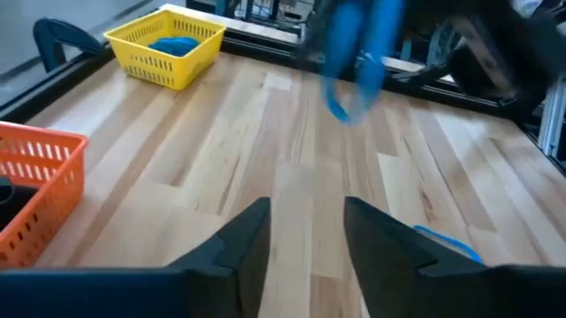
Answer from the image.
Prompt: What's the forward offset of the orange basket at pixel (42, 153) from the fingertips along the tool axis (cm)? Number only.
Response: 12.5

Prompt: What vertical offset, in the gripper frame, lies between the yellow basket at pixel (172, 71) and the gripper's approach axis (cm)? Number only. Count up as positive.
Response: 3.9

Prompt: Side of the yellow basket at pixel (172, 71) with respect to the end effector: left or right?
Response: left

Prompt: gripper to the orange basket at pixel (42, 153): go left or go right?
Response: left

Prompt: i need the depth for the yellow basket at pixel (172, 71)
Give it in cm. Number only.
Response: 37.8

